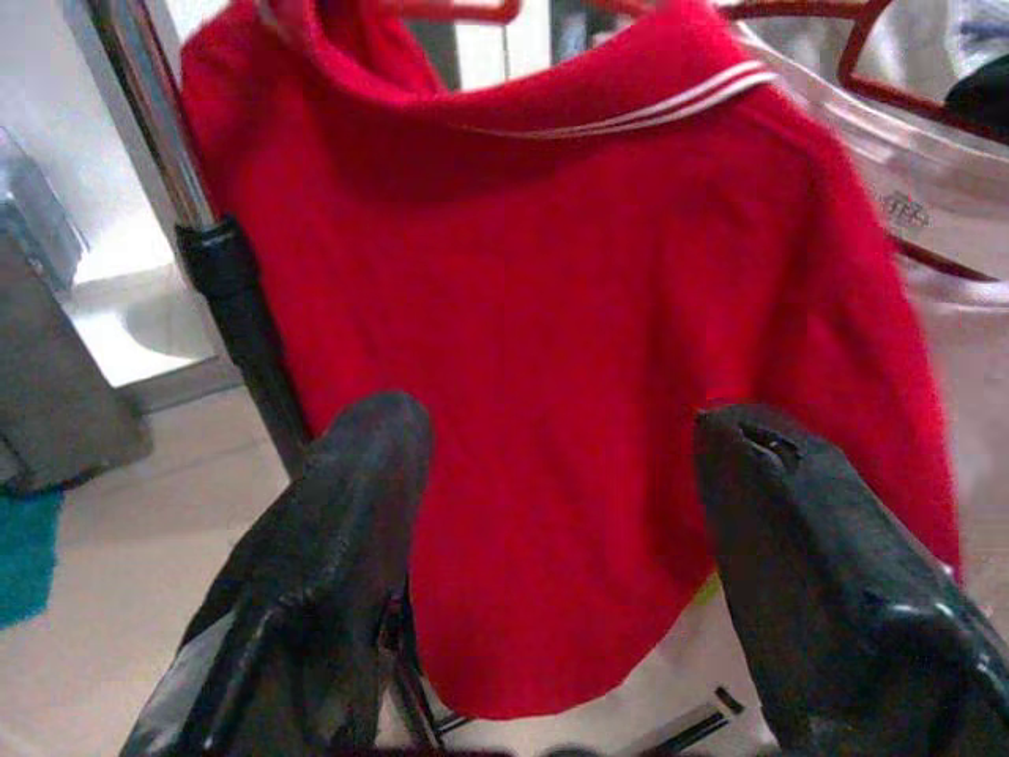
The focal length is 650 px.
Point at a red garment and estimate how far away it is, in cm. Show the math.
Pixel: (569, 287)
Edge pixels: (299, 392), (860, 186)
Size in the image = sqrt((860 - 299)**2 + (392 - 186)**2) = 598 px
Physical size ~ 25.5 cm
Distance = focal length * physical size / size in the image = 650 * 25.5 / 598 = 27.7 cm
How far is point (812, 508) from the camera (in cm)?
6.9
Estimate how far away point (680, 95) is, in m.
0.224
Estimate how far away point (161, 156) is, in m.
0.239
